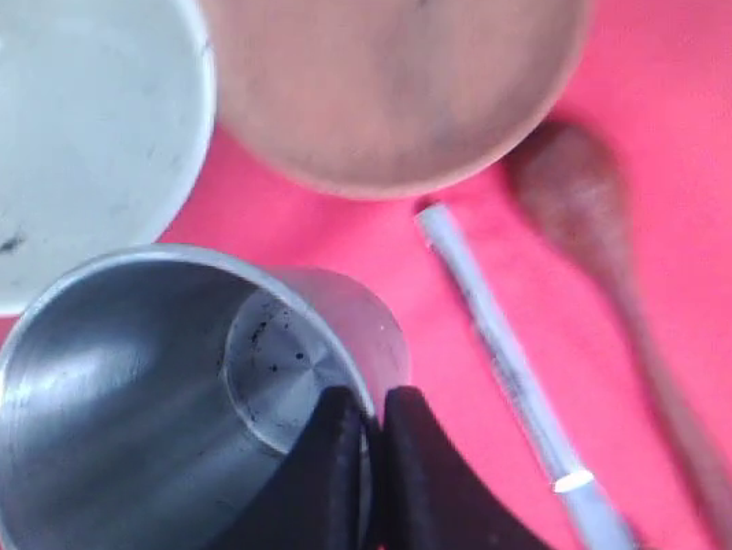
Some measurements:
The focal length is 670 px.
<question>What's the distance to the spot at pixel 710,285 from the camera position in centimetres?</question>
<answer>Approx. 25 cm.</answer>
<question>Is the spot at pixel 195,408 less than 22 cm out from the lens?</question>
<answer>Yes.</answer>
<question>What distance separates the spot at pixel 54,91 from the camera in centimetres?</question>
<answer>Approx. 25 cm.</answer>
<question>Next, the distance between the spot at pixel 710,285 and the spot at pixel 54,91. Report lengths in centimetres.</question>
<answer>Approx. 25 cm.</answer>
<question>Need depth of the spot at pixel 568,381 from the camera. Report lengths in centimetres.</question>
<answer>Approx. 25 cm.</answer>
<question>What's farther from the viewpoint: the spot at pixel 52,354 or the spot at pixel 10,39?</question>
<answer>The spot at pixel 10,39.</answer>
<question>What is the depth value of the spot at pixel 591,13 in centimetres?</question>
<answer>Approx. 25 cm.</answer>
